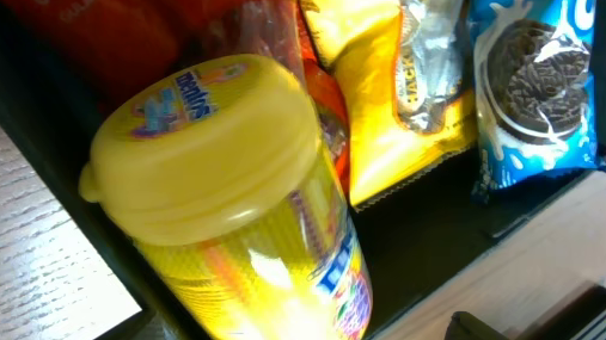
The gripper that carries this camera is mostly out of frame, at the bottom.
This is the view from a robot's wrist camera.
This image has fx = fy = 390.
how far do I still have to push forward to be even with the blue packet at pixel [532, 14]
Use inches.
about 2.7 inches
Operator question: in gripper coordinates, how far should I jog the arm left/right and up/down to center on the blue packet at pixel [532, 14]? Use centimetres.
right by 7.6 centimetres and up by 7.0 centimetres
